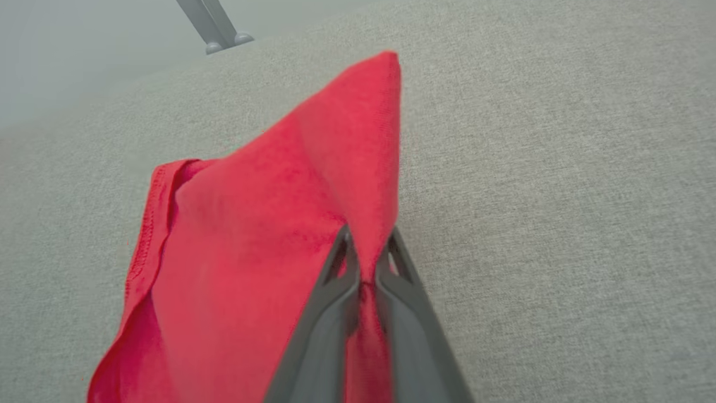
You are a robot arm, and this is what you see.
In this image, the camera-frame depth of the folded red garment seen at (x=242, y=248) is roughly 0.142 m.
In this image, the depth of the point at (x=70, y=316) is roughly 0.245 m.
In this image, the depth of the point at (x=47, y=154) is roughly 0.383 m.
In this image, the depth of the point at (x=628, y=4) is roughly 0.278 m.
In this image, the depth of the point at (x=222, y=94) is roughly 0.344 m.
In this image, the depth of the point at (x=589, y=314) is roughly 0.167 m.
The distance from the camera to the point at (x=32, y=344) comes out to 0.244 m.
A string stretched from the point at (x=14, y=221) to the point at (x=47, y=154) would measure 0.095 m.
